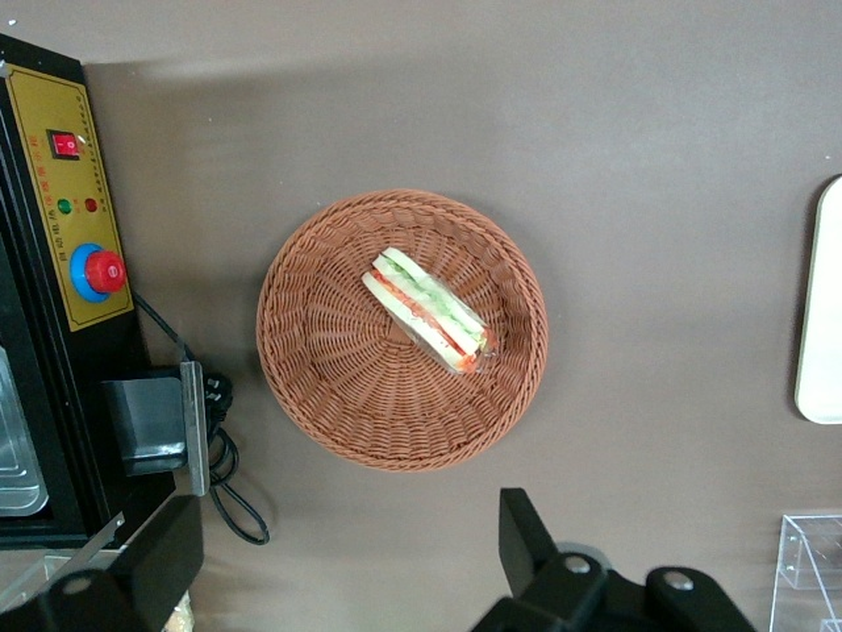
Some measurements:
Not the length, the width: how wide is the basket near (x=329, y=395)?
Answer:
294 millimetres
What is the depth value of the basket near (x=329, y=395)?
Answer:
573 millimetres
